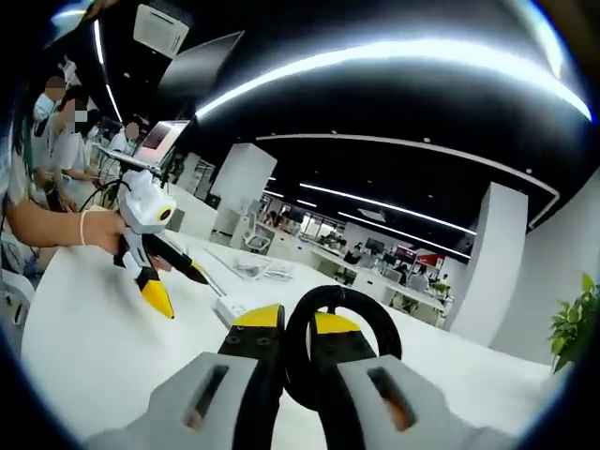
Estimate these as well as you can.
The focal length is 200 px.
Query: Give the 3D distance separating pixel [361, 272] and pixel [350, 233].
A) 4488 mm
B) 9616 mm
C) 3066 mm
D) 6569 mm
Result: C)
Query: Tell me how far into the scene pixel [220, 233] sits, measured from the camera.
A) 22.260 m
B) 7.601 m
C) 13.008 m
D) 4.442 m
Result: D)
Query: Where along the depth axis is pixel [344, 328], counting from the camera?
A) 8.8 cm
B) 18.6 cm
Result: A)
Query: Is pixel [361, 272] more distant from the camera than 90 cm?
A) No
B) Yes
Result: B)
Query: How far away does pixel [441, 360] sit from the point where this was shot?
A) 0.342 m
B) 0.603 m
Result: A)
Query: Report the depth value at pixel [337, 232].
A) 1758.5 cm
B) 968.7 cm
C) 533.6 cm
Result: C)
